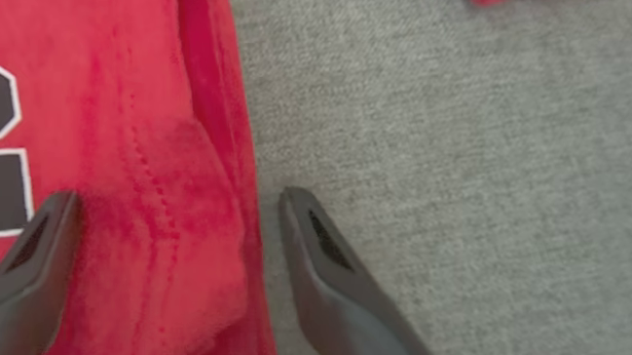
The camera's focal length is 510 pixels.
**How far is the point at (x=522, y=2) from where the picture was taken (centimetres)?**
Roughly 12.1 centimetres.

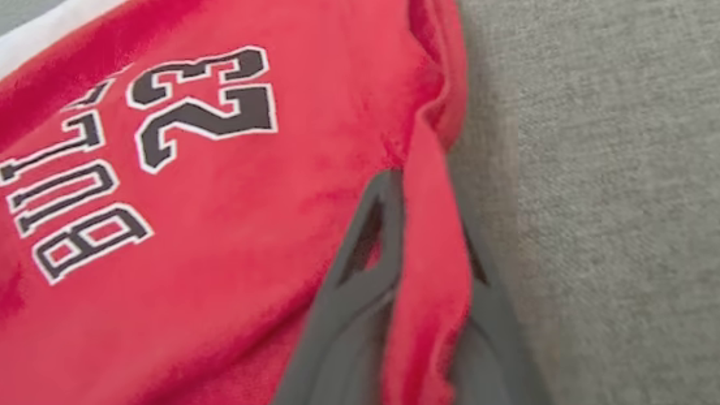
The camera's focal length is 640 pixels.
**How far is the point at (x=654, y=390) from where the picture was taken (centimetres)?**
Roughly 10.0 centimetres.

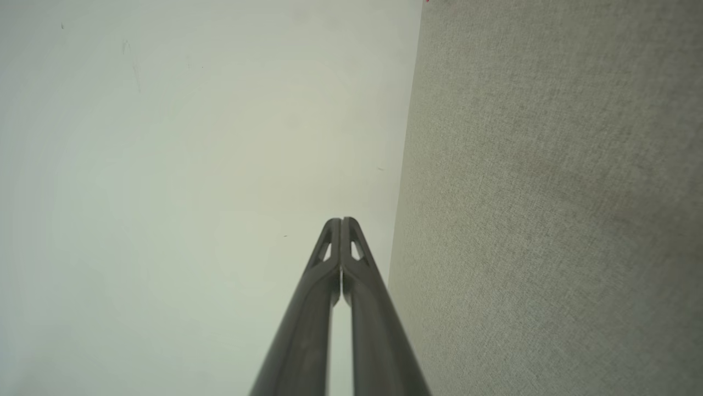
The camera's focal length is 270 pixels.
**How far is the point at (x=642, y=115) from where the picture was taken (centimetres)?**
Roughly 11.9 centimetres.

